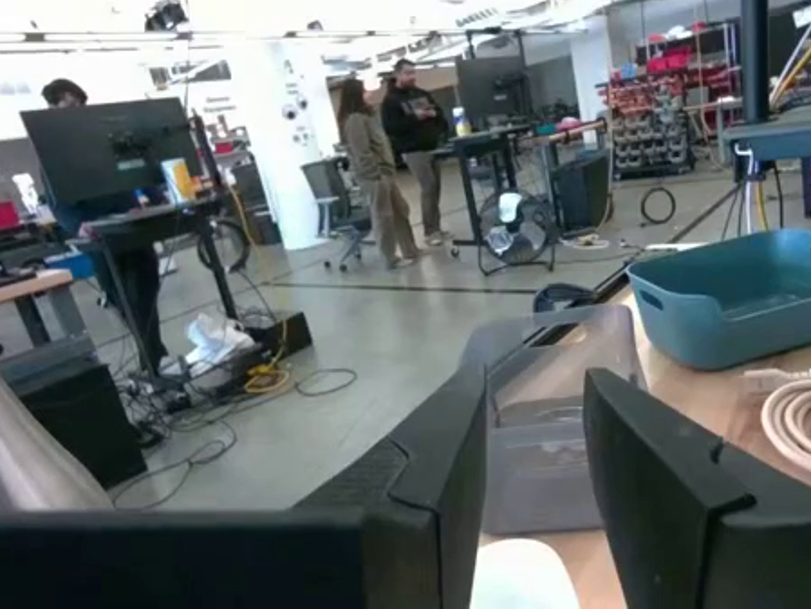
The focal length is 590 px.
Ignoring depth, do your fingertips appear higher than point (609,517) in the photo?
Yes.

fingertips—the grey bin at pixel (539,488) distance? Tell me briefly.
My estimate: 28.8 centimeters.

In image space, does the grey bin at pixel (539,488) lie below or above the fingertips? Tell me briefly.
The grey bin at pixel (539,488) appears below the fingertips in the camera image.

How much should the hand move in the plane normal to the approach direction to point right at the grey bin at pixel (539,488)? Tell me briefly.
It's 2.6 centimeters right and 19.3 centimeters down.

